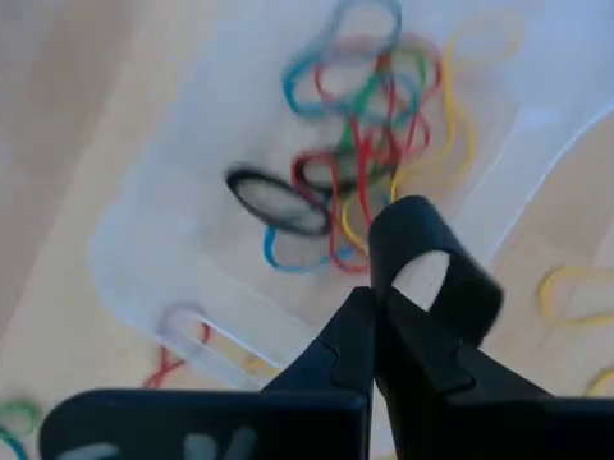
From where the picture was taken, the spot at [456, 353] is about 68 millimeters away.
The range from the camera to the bin near [550, 77] is 220 millimeters.
The range from the camera to the spot at [204, 118] is 237 millimeters.
The distance between the lens and the spot at [133, 171] is 242 millimeters.
Along the camera's viewing axis, the spot at [189, 385] is 246 millimeters out.
The distance from the camera to the spot at [591, 68] is 218 millimeters.
The depth of the spot at [398, 120] is 227 millimeters.
